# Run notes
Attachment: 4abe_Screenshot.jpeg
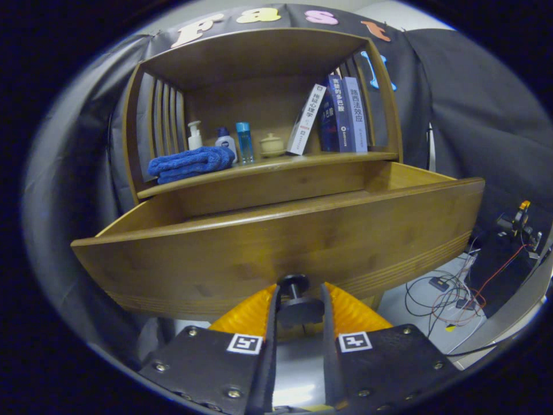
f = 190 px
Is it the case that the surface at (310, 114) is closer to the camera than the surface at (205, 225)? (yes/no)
No
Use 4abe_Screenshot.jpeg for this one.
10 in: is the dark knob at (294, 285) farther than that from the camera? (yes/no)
No
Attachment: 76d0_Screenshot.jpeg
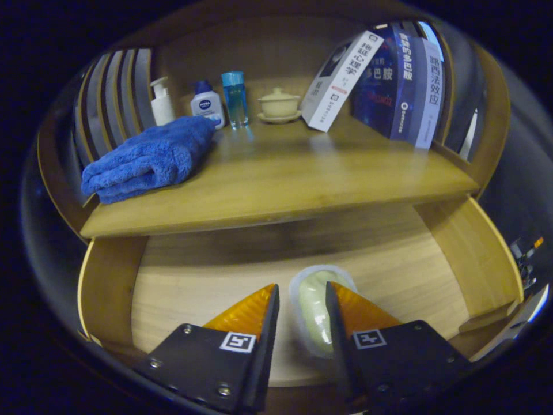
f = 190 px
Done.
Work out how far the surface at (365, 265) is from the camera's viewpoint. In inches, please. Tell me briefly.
Depth: 7.9 in.
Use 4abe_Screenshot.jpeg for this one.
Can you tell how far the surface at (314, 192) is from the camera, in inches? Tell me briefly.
17.2 in from the camera.
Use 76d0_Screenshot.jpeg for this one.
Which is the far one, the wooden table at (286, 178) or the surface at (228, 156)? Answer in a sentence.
The surface at (228, 156) sits farther back.
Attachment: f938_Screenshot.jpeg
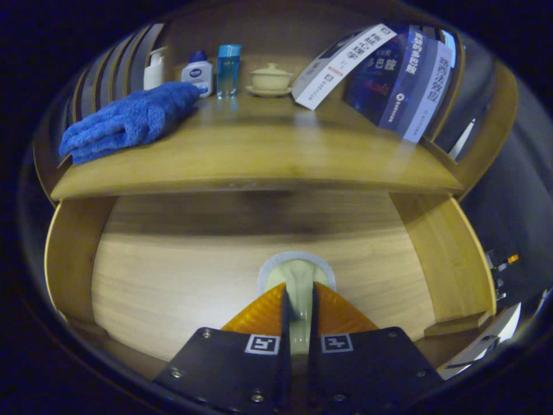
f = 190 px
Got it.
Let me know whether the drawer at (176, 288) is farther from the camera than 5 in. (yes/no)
Yes
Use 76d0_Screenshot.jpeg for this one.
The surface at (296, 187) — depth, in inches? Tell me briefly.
Estimated at 6.1 in.
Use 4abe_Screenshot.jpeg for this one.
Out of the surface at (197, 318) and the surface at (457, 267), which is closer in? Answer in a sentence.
That's the surface at (197, 318).
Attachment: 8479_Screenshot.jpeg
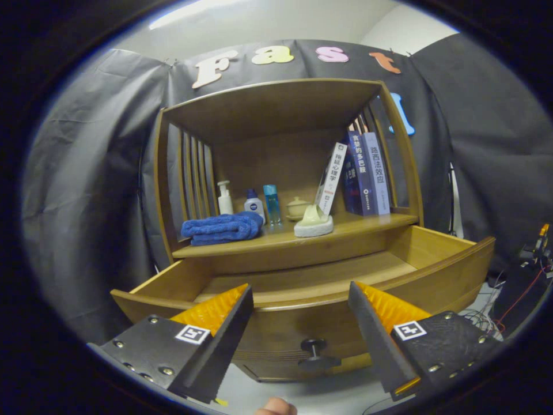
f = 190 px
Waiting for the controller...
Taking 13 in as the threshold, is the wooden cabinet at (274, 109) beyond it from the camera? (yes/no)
Yes
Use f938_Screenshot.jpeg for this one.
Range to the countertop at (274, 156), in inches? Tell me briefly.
5.6 in from the camera.
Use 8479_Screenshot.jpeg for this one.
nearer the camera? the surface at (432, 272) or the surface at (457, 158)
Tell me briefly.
The surface at (432, 272), it seems.
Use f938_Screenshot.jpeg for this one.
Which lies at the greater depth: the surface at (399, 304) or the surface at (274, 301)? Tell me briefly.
The surface at (399, 304), I'd say.
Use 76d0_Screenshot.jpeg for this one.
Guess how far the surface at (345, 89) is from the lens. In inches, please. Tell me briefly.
Approximately 8.1 in.
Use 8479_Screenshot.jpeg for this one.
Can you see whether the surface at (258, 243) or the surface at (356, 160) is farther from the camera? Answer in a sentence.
It's the surface at (356, 160).
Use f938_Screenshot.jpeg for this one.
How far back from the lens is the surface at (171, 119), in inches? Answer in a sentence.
That's 6.0 in.
